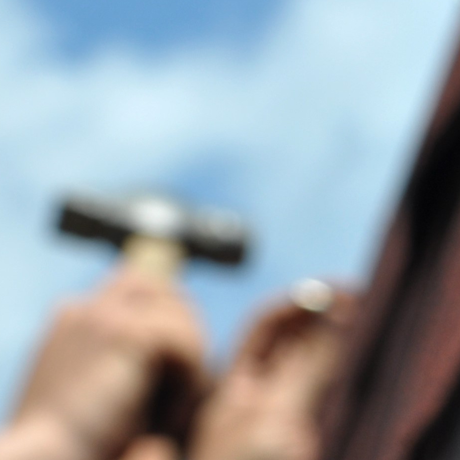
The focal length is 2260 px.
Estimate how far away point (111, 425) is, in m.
1.364
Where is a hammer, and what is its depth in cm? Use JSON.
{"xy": [163, 259], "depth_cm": 157.6}
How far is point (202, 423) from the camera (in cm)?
139.7
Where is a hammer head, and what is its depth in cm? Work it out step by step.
Position in the image: (156, 224)
Edges: (60, 209), (248, 239)
Span in pixels = √((248 − 60)² + (239 − 209)²) = 190 px
Physical span ≈ 13.5 cm
Distance from the camera = focal length × physical span ÷ span in pixels = 2260 × 13.5 ÷ 190 = 160.6 cm
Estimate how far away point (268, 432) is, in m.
1.373
